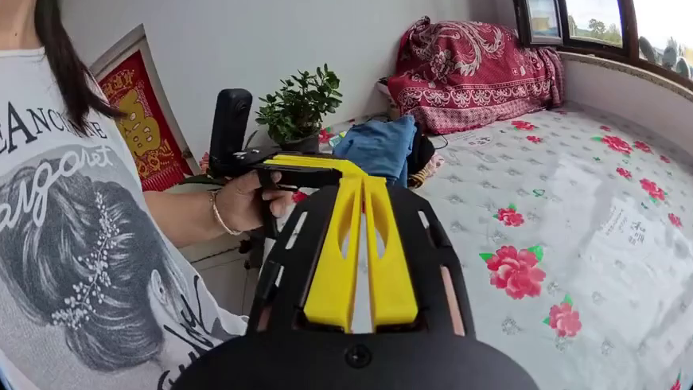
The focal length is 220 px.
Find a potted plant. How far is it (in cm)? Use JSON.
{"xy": [291, 116], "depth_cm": 87.6}
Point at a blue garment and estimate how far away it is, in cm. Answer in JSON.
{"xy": [379, 148], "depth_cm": 63.9}
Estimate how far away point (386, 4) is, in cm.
104.5
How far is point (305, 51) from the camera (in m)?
1.114
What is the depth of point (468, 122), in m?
0.957
